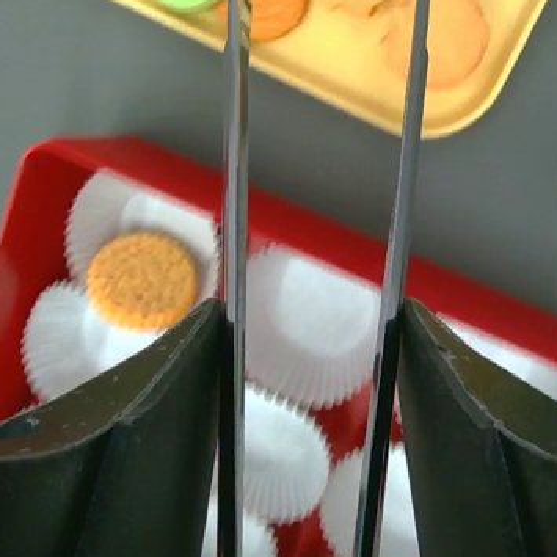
Q1. If the fingers spread to 2 cm, is the pale orange cookie @ [143, 276] narrow enough for them? Yes or no?
A1. no

Q2. Which way, right or left, should the pale orange cookie @ [143, 276] be shifted to be centred horizontally in the image?
A2. right

